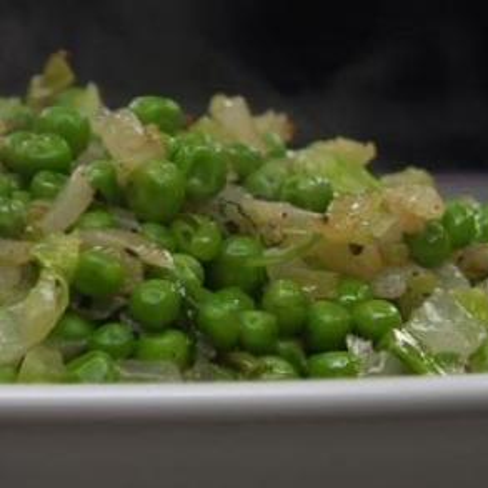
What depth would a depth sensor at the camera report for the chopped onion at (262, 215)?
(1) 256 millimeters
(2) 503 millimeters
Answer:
(2)
